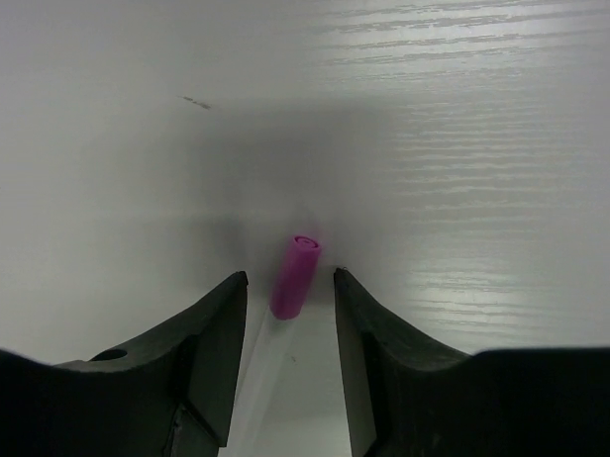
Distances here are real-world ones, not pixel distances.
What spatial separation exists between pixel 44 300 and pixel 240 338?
0.102 metres

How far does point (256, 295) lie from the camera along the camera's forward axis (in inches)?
6.18

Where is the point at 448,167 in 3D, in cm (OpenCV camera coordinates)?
(4.9, -2.1, 13.4)

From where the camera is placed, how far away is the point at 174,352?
7.5 cm

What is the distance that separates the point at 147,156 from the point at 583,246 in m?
0.161

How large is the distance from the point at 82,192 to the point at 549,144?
17.1 cm

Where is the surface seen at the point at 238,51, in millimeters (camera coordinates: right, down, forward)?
(-23, -60, 131)

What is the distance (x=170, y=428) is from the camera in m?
0.067

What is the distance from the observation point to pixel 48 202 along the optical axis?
0.514 ft

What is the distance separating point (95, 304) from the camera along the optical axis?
0.552ft

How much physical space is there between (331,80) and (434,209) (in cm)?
5.7

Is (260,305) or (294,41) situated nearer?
(294,41)

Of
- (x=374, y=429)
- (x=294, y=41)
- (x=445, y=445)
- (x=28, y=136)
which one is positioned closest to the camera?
(x=445, y=445)

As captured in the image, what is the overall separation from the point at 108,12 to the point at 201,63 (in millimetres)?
36

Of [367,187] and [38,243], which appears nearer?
[367,187]

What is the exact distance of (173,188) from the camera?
5.84 inches

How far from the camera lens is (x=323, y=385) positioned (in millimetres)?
166

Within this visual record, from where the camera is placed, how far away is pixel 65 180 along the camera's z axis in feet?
0.501

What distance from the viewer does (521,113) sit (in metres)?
0.126

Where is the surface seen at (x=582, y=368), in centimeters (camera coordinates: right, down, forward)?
(2.3, 1.2, 3.2)

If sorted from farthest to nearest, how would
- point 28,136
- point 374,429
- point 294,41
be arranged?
point 28,136 > point 294,41 > point 374,429

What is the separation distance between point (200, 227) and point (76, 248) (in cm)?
5.6

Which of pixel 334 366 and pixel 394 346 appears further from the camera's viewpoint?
pixel 334 366
